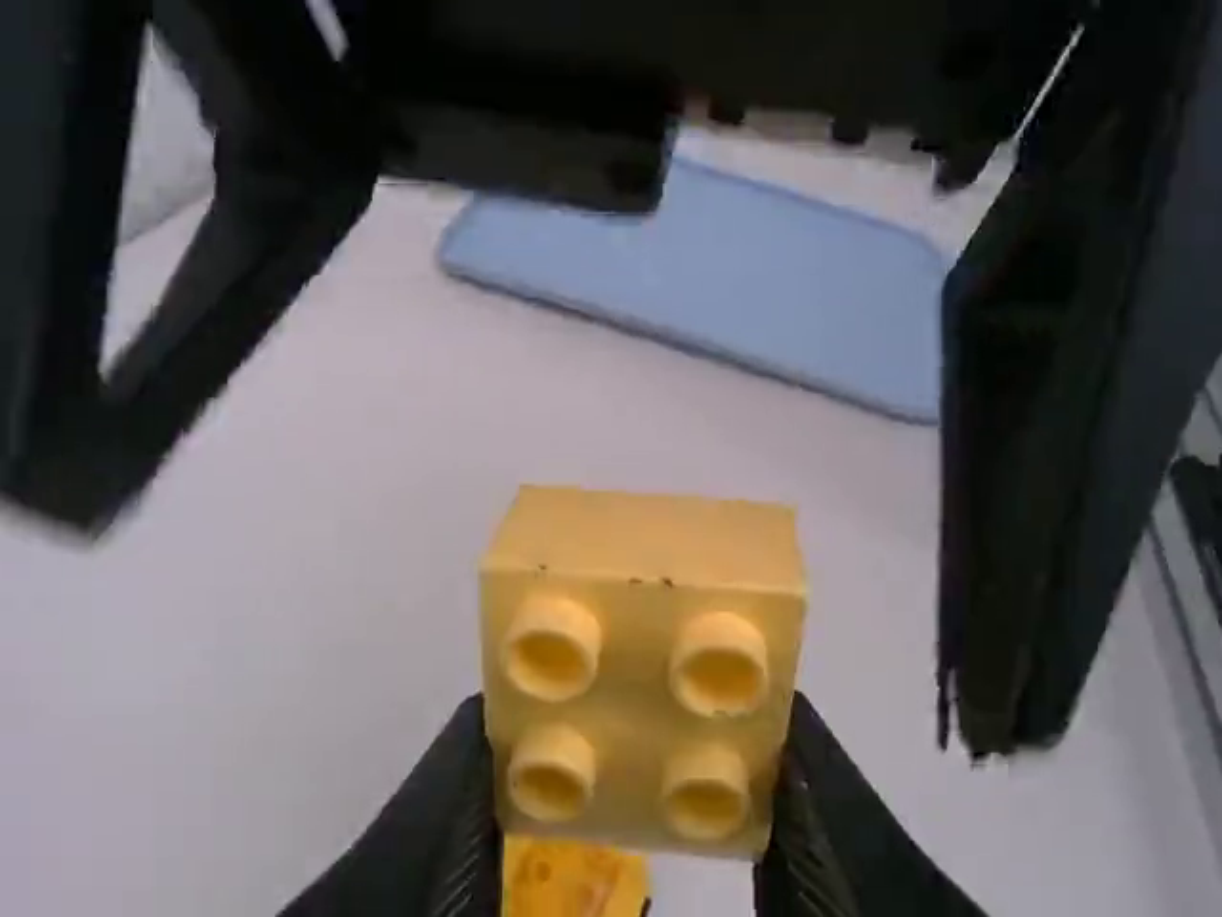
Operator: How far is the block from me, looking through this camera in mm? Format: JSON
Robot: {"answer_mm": 77}
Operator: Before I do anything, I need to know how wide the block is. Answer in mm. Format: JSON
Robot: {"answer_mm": 33}
